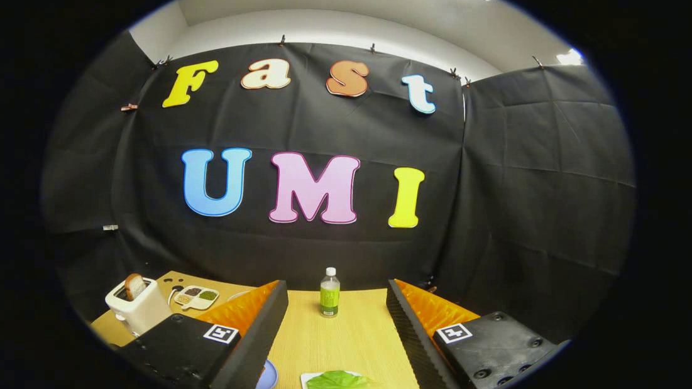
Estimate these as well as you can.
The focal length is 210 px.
In this image, the depth of the table at pixel [361, 344] is roughly 41.1 cm.
Relative to the camera, the bottle at pixel [329, 291] sits at a depth of 52.5 cm.
The divided dish at pixel [198, 296] appears at a camera distance of 50.5 cm.
From the camera's viewpoint, the closer of pixel [417, 128] and pixel [342, 317] is pixel [342, 317].
Pixel [191, 241] appears at a camera distance of 69.5 cm.
Of pixel [293, 352] and pixel [421, 146], the one sitting further away is pixel [421, 146].
